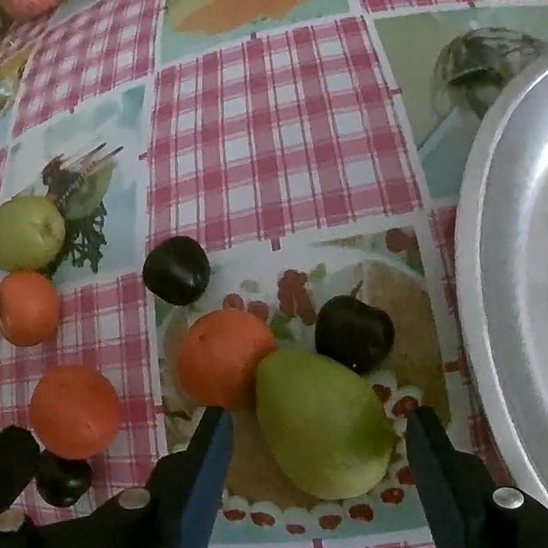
In the picture, if the green pear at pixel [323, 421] slid a little to the left, would the sideways gap between the green pear and the orange at pixel [222, 349] widen?

no

If this photo were flipped left-to-right, would the green pear be to the left or right of the orange at pixel [222, 349]?

left

